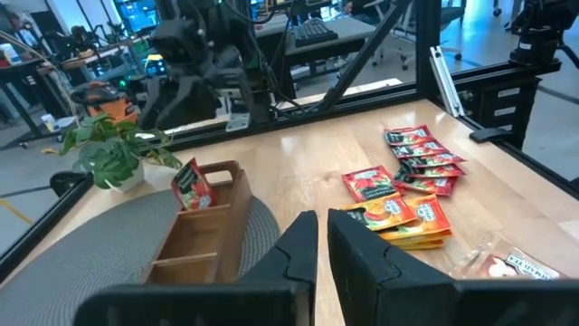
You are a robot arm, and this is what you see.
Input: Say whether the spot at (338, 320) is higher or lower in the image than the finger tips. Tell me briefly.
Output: In the image, the spot at (338, 320) appears lower than the finger tips.
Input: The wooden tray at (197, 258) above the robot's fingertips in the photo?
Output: No.
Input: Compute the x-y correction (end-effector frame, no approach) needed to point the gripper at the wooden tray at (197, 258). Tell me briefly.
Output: 10.5 centimeters to the left and 13.0 centimeters down, roughly.
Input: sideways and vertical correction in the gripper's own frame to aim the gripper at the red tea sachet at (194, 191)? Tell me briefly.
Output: You'd move 14.3 centimeters to the left and 11.0 centimeters down.
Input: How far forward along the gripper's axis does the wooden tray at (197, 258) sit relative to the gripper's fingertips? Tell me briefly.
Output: 14.6 centimeters in the pointing direction.
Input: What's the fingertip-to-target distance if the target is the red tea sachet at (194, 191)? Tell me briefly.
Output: About 31.8 centimeters straight-line.
